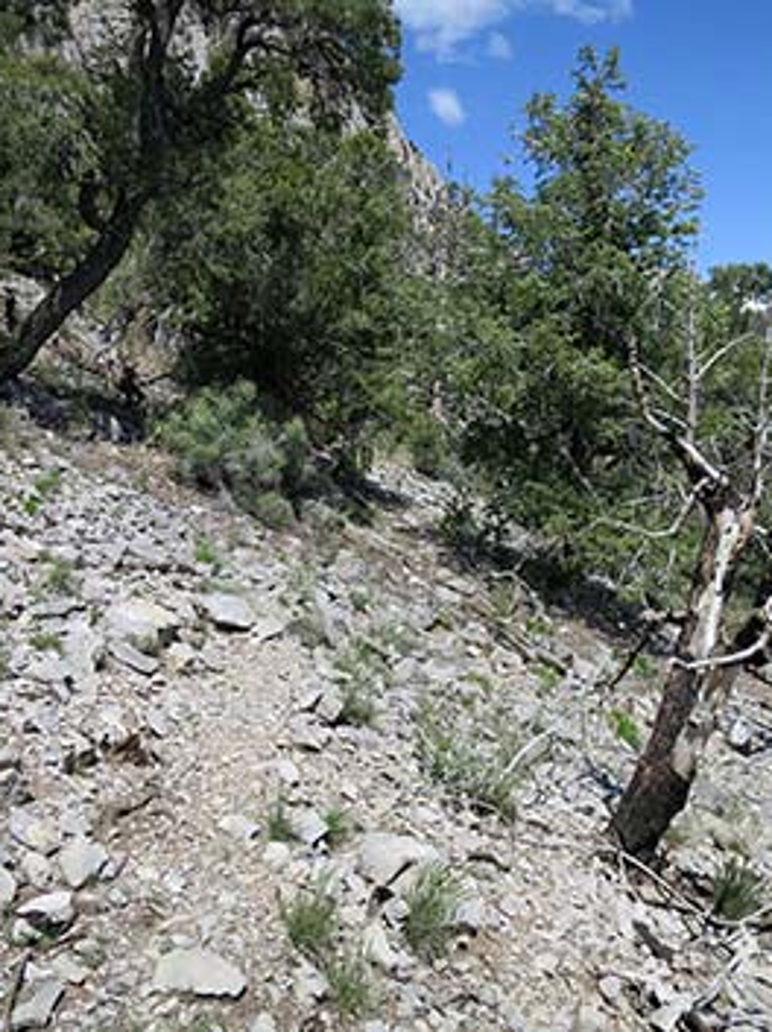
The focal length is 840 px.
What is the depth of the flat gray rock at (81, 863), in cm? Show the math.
Edge pixels: (99, 843), (61, 881)
Real size ≈ 25.6 cm
Size in the image = √((99 − 61)² + (881 − 843)²) = 54 px
Depth = focal length × real size / size in the image = 840 × 25.6 / 54 = 398.2 cm
